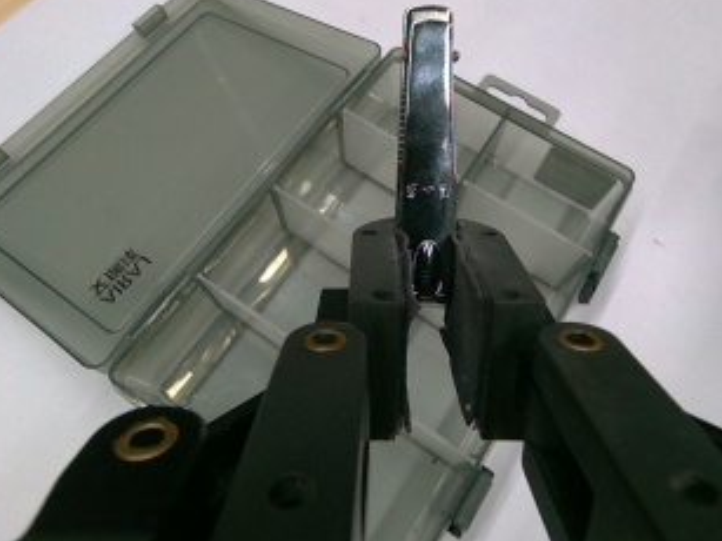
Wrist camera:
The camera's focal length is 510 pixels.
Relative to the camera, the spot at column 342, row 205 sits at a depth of 10.2 in.
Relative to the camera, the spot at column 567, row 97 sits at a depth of 11.3 in.
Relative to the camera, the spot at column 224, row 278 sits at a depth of 9.6 in.
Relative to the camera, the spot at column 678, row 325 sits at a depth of 9.3 in.
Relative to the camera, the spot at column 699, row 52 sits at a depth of 11.9 in.
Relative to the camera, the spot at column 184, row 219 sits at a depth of 9.8 in.
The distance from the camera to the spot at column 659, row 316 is 9.4 in.
